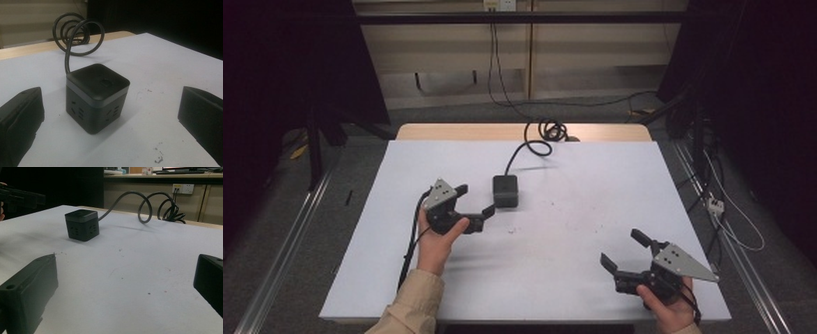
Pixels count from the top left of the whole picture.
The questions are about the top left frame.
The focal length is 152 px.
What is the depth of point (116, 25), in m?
1.002
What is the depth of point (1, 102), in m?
0.205
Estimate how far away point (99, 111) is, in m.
0.159
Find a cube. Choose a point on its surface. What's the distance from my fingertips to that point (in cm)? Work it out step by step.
Where the fingertips would meet: at (109, 93), depth ≈ 11.4 cm
Cube: at (97, 96), depth ≈ 15.2 cm
Forward = object depth - fingertip depth = 15.2 - 11.4 = 3.8 cm
Right of the fingertips ≈ -0.9 cm
Down from the fingertips ≈ 0.5 cm
Straight-line distance = √(forward² + right² + down²) = √(3.8² + (-0.9)² + 0.5²) = 3.9 cm
